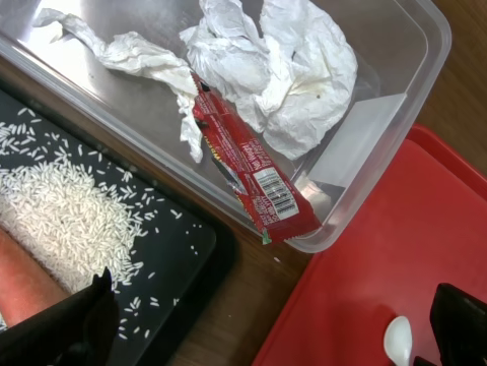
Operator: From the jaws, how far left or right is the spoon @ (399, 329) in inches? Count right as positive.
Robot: 5.2
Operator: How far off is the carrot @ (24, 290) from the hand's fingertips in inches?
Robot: 8.3
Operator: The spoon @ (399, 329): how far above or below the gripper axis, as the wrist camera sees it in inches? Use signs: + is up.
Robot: -8.5
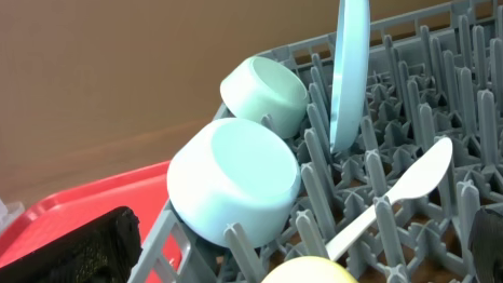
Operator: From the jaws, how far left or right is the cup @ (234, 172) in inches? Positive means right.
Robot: -2.2
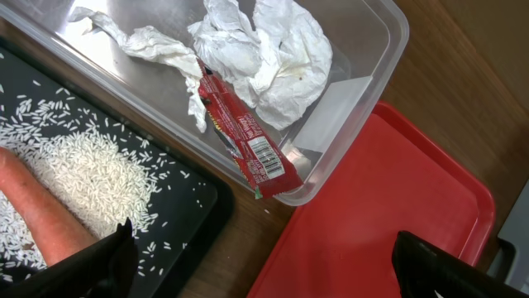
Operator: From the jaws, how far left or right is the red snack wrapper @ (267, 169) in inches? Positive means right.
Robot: 0.1
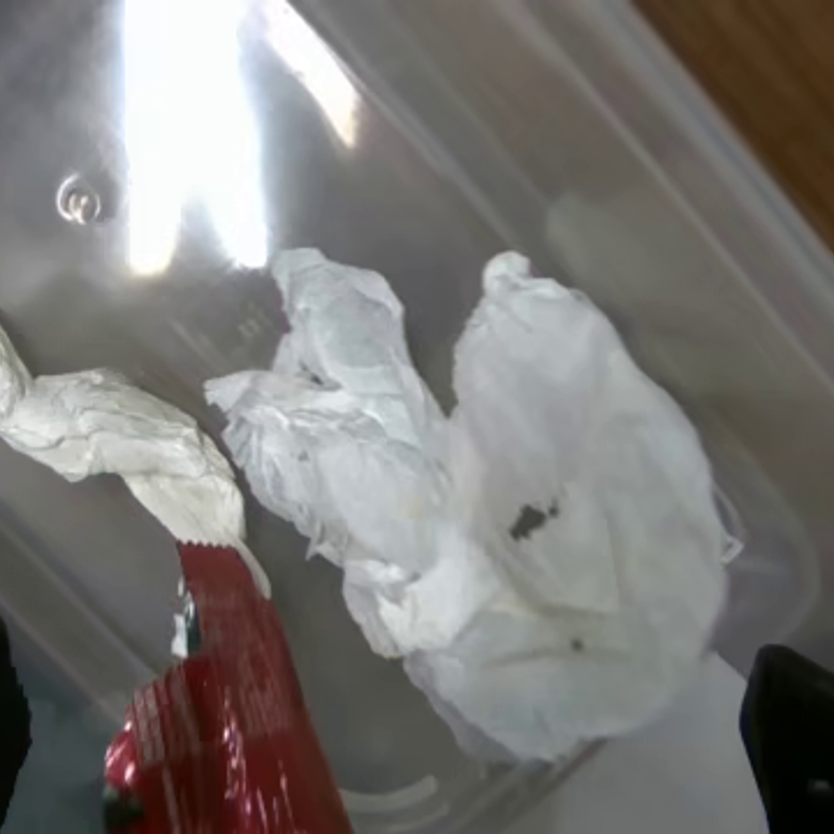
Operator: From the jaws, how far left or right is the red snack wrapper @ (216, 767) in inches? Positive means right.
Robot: -1.3
